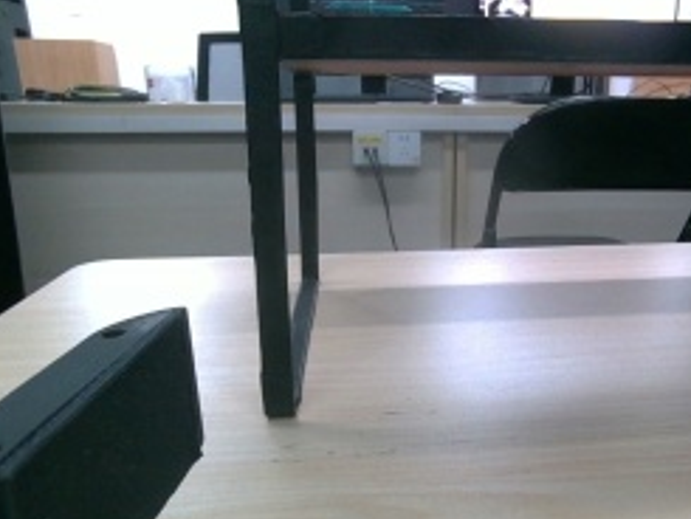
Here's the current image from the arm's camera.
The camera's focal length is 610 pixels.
1. Which is nearer in depth, the surface at (568,472) or the surface at (683,308)?
[A] the surface at (568,472)
[B] the surface at (683,308)
A
2. Which is nearer in depth, the surface at (413,170) or the surface at (311,376)?
[A] the surface at (311,376)
[B] the surface at (413,170)
A
3. Which is nearer in depth, the surface at (607,396) or the surface at (54,317)?
[A] the surface at (54,317)
[B] the surface at (607,396)
B
4. How far is it from the surface at (413,170) over to the surface at (486,447)?
[A] 133.1 cm
[B] 269.4 cm
A
